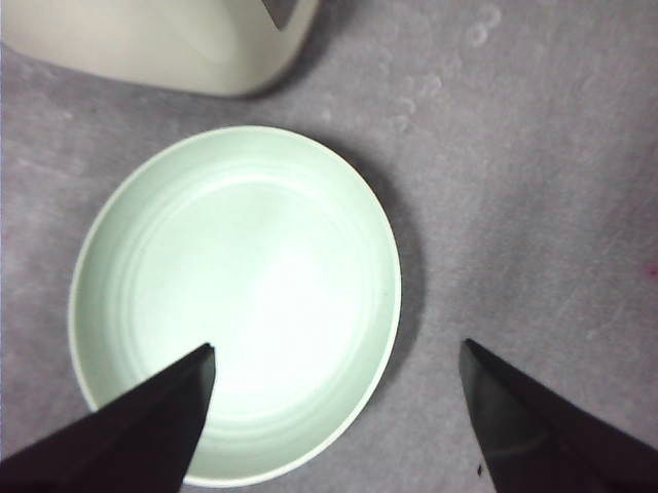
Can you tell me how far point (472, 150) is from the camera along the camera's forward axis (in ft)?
0.898

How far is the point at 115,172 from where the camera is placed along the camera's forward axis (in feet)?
1.075

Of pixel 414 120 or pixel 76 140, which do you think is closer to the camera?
pixel 414 120

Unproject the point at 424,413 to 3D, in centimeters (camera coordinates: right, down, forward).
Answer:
(4.6, 9.0, 24.8)

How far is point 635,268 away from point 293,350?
188mm

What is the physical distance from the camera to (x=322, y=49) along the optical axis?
0.313 metres

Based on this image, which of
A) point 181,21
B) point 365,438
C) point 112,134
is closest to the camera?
point 181,21

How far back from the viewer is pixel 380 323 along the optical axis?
0.248m

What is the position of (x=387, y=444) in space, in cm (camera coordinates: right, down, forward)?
(2.7, 10.7, 24.9)

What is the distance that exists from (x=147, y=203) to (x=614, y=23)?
303 millimetres

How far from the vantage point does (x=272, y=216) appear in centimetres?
29.2

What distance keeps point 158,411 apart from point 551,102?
265 mm

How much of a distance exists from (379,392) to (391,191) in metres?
0.117

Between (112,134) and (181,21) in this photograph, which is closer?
(181,21)

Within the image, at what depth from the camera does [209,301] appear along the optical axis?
287 millimetres

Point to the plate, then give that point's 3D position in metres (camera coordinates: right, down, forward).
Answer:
(135, 236), at (-0.128, -0.005, 0.296)

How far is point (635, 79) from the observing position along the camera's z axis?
0.262 meters

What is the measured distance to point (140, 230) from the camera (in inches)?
11.68
